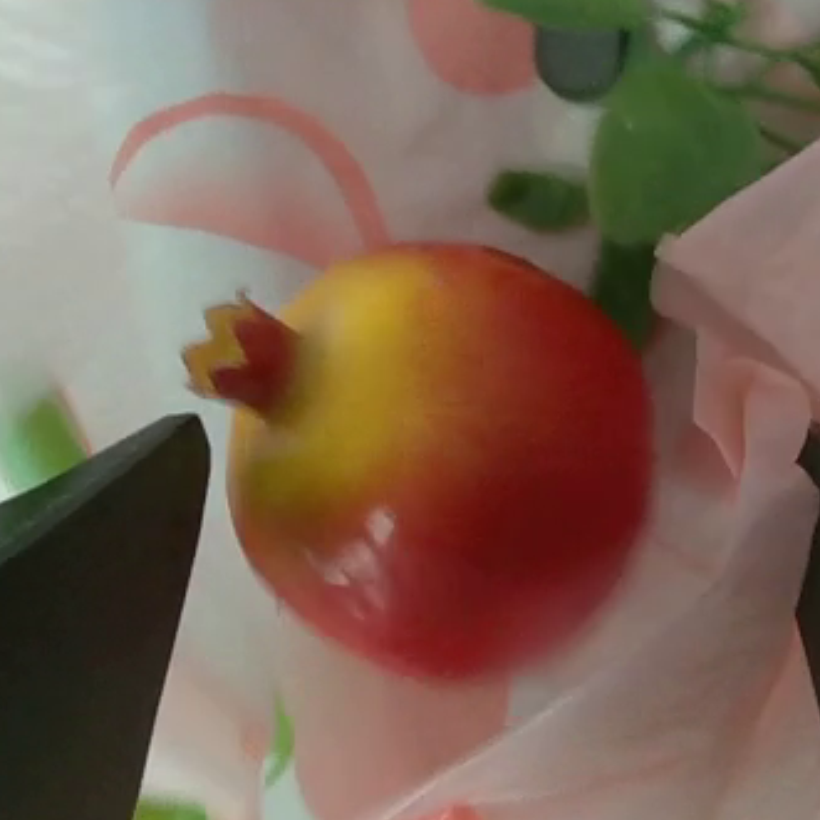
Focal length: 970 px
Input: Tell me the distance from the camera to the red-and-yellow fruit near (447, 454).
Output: 5.1 in
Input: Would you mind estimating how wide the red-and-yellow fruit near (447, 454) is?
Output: 2.5 in
